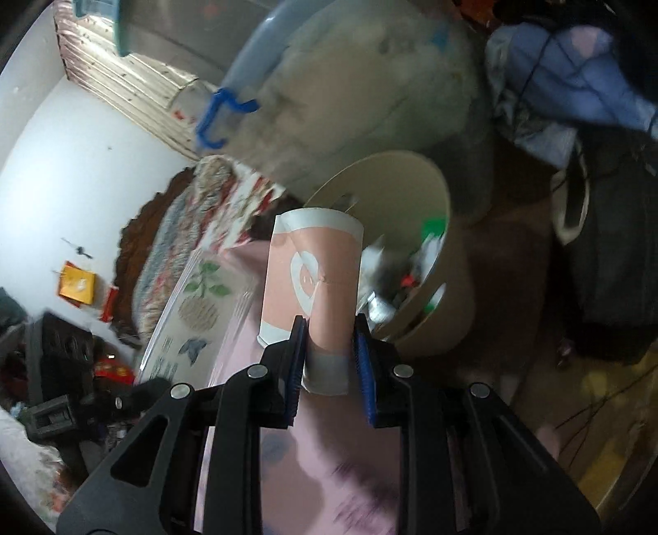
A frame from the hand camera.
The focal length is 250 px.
Tell me: the surface at (496, 410) or the surface at (165, 118), which is nearer the camera?
The surface at (496, 410)
How far is the surface at (217, 159) from me, looking through this camera? Spell it out.
One hundred thirty-six centimetres
Is the surface at (162, 151) nearer to the camera than the surface at (384, 464), or the other way round?
The surface at (384, 464)
Given the surface at (391, 467) and the surface at (150, 165), return the one farther from the camera.
The surface at (150, 165)
